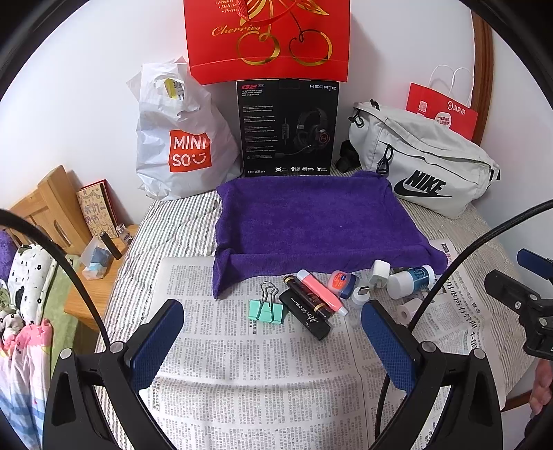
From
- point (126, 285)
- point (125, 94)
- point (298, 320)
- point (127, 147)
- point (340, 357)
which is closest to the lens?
point (340, 357)

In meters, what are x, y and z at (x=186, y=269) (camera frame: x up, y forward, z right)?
(-0.046, 0.307, -0.136)

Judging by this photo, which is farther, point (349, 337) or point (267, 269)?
point (267, 269)

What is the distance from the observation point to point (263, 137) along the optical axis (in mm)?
423

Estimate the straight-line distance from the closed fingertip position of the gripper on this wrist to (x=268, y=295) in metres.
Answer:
0.155

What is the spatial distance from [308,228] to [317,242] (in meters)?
0.035

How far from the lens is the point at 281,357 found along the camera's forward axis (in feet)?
0.713

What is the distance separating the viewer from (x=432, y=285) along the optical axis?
270mm

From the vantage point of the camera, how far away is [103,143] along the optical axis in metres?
0.456

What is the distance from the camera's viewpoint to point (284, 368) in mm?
208

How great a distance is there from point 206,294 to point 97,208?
0.633 metres

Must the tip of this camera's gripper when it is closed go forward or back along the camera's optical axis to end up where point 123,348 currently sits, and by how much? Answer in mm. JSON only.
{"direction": "back", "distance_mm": 70}

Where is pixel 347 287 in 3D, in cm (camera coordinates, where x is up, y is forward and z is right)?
(-6.2, 26.0, 9.6)

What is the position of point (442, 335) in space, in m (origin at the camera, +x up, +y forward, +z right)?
(-0.132, 0.200, 0.233)

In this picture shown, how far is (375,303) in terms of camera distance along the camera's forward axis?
99 mm

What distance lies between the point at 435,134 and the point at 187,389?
64.7cm

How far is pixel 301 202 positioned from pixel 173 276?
10.67 inches

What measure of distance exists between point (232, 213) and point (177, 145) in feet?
0.579

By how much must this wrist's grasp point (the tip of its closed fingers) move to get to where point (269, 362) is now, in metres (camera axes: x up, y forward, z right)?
(-0.105, 0.082, -0.005)

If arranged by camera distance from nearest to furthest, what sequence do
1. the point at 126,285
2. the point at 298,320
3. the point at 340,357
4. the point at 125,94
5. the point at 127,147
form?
1. the point at 340,357
2. the point at 298,320
3. the point at 126,285
4. the point at 125,94
5. the point at 127,147

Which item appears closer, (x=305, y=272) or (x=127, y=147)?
(x=305, y=272)

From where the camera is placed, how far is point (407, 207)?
0.412 metres

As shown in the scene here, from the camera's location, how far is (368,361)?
0.203 meters

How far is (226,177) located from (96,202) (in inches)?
20.69

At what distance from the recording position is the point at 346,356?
0.212 meters

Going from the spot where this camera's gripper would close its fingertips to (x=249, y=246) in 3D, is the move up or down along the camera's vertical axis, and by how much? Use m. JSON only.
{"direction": "up", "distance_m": 0.023}

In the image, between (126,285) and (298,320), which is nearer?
(298,320)
